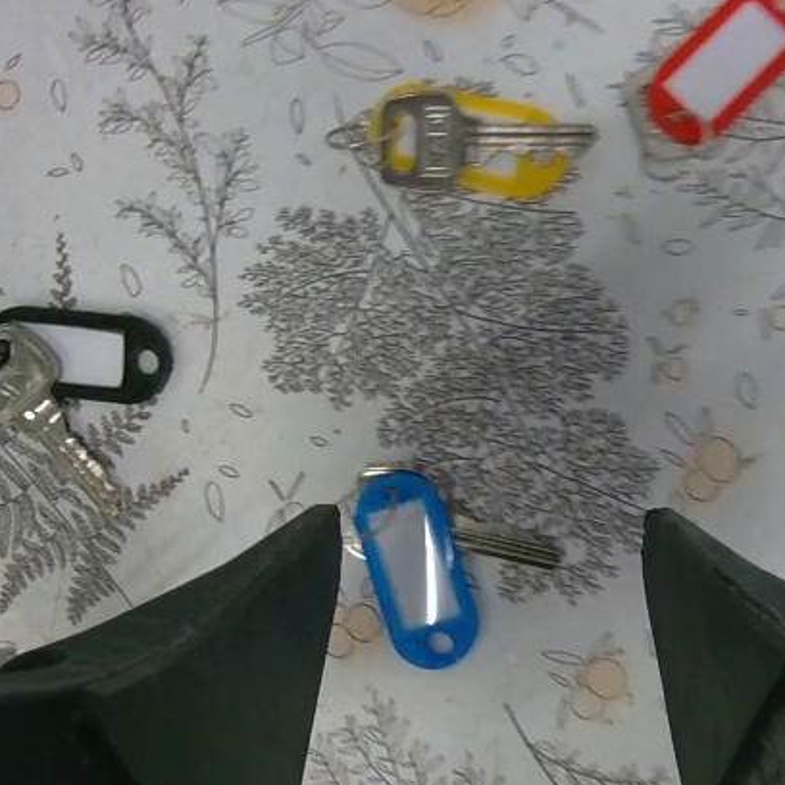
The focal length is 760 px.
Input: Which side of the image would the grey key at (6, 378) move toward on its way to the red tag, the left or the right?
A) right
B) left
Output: A
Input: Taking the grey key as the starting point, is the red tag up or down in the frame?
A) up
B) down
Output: A
